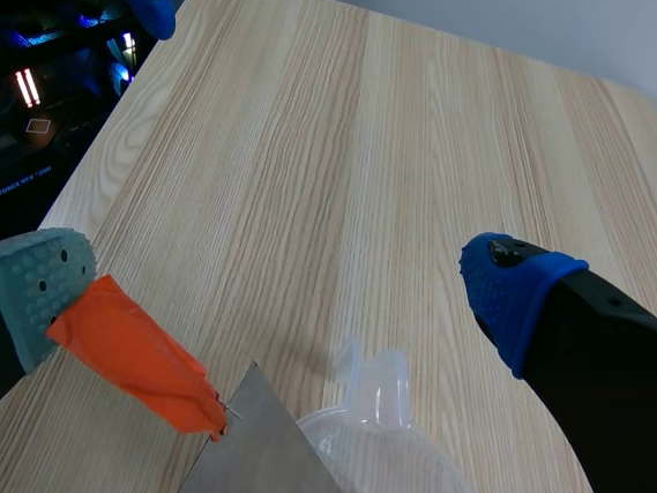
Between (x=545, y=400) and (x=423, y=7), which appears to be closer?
(x=545, y=400)

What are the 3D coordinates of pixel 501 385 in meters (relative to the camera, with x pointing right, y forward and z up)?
(0.116, 0.306, -0.093)

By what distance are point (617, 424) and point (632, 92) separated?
2.179 ft

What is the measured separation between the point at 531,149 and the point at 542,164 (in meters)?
0.021

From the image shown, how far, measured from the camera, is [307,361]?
0.932 feet

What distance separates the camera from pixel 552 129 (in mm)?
494

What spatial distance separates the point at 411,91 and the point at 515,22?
0.979ft

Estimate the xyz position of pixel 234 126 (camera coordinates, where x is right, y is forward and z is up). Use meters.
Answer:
(-0.081, 0.388, 0.104)

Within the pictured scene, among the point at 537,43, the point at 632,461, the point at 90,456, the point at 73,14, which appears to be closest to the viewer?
the point at 632,461

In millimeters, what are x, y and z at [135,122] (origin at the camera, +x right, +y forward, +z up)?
(-158, 364, 101)

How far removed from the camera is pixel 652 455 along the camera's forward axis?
0.067 metres

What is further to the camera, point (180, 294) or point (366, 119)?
point (366, 119)

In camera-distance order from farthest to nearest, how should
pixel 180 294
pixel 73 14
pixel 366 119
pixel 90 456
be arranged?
pixel 73 14
pixel 366 119
pixel 180 294
pixel 90 456

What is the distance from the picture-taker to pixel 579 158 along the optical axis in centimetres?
47.6

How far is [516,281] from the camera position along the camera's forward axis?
94 mm

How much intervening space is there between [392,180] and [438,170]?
0.052m

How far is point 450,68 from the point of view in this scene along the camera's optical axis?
518mm

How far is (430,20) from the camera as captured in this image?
0.725 metres

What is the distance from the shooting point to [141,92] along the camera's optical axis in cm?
38.4

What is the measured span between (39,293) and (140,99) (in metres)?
0.335

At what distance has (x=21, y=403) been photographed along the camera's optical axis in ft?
0.771

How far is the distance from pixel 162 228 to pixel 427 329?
0.653ft

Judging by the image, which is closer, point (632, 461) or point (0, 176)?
point (632, 461)
